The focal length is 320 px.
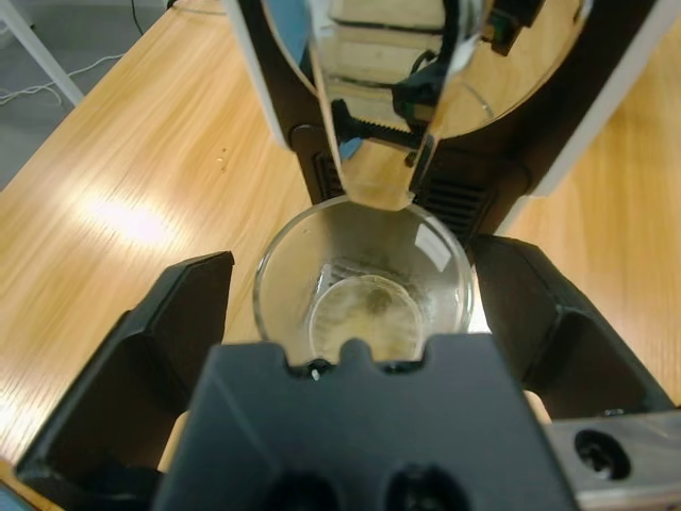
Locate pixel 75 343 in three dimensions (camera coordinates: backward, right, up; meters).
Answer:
(-0.217, -0.189, -0.047)

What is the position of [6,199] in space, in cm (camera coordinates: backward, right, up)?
(-27.7, -31.1, 7.0)

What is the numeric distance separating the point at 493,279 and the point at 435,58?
0.073m

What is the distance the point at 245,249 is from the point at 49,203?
0.191 m

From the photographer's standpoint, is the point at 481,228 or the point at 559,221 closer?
the point at 481,228

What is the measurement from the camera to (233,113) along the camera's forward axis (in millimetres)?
302

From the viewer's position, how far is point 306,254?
121 millimetres

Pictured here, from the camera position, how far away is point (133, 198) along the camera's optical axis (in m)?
0.267

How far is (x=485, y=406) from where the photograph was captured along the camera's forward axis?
1.88 inches

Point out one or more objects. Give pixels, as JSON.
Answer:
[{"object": "glass", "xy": [364, 291]}]

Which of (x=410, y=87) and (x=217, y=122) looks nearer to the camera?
(x=410, y=87)

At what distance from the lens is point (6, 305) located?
233mm

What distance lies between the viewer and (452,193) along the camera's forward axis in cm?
11.9

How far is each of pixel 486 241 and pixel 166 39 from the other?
0.448 metres

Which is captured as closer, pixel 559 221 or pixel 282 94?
pixel 282 94

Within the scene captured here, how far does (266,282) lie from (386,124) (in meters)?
0.067

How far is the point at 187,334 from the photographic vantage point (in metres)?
0.089

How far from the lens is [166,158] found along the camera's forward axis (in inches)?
11.16
